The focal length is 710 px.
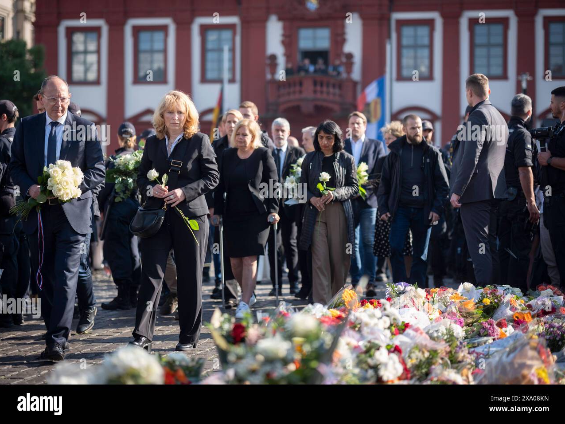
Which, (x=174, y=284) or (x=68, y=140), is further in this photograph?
(x=174, y=284)

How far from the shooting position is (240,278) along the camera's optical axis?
310 inches

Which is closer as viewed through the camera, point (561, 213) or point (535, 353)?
point (535, 353)

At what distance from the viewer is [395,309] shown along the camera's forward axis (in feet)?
14.9

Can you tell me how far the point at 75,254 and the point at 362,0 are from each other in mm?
24119

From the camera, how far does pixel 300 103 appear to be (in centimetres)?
2755

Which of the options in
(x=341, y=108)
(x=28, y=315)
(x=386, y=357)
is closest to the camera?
(x=386, y=357)

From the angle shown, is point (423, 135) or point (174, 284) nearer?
point (174, 284)

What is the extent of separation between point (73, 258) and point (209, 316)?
2.29 meters

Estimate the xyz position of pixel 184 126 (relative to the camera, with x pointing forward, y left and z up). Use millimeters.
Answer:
(6098, 846, 734)

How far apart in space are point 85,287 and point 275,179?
7.58 ft

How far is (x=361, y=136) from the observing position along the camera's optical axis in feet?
32.4

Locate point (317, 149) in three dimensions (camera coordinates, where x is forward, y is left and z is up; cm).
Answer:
(809, -40, 72)

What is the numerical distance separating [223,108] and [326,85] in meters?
5.48

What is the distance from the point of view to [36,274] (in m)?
5.96

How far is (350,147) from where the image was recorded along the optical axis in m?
9.78

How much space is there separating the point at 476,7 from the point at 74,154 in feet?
81.7

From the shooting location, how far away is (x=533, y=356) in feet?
11.2

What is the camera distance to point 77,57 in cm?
2973

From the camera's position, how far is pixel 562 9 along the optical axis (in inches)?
1083

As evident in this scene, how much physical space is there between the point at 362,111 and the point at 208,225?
14.3m

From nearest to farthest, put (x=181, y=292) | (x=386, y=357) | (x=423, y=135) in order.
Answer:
(x=386, y=357)
(x=181, y=292)
(x=423, y=135)
